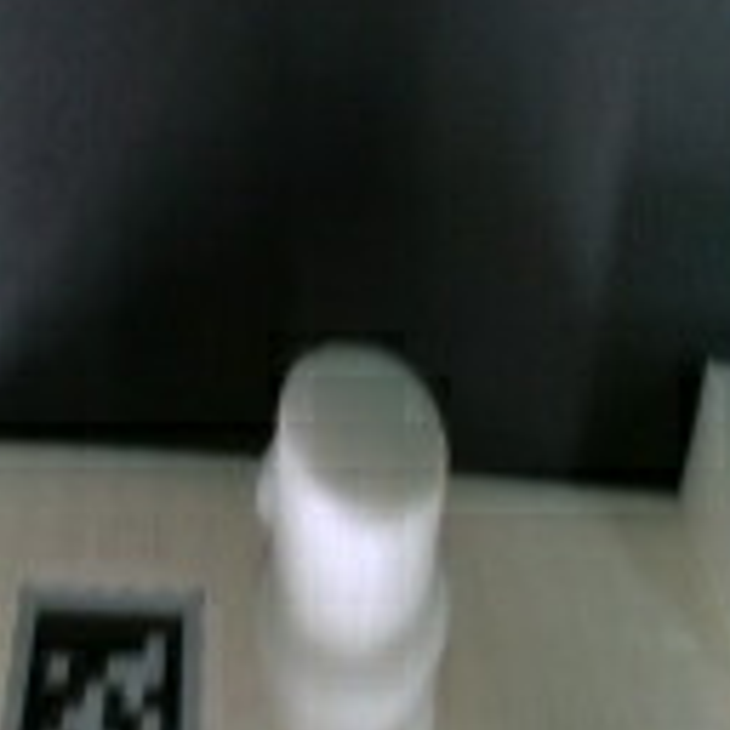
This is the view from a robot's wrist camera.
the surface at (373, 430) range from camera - 106 mm.
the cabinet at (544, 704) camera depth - 127 mm.
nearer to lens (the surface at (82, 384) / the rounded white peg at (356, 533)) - The rounded white peg at (356, 533).
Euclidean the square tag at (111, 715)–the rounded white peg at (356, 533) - 37 mm.
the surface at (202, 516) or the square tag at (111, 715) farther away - The surface at (202, 516).
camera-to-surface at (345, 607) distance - 103 mm.
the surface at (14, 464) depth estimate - 133 mm.
